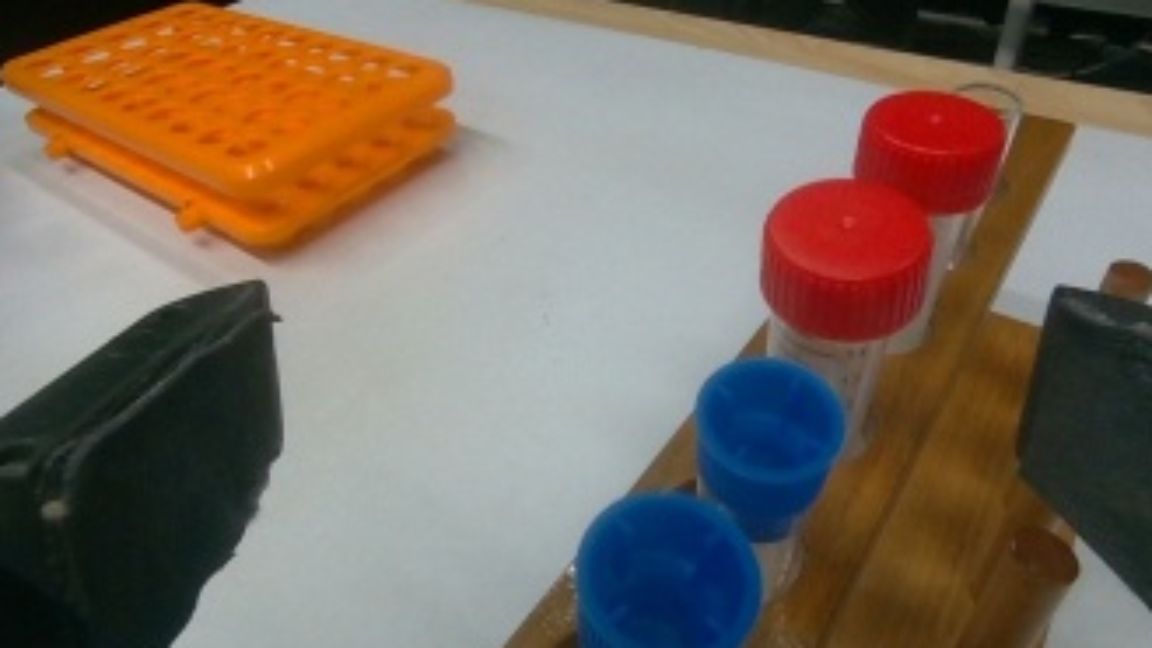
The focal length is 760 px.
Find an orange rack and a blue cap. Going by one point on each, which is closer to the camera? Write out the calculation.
Orange rack: at (253, 117), depth ≈ 34.6 cm
Blue cap: at (768, 411), depth ≈ 8.8 cm
Comparison: 8.8 < 34.6
Answer: blue cap
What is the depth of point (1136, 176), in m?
0.330
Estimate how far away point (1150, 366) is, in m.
0.067
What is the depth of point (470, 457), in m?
0.239
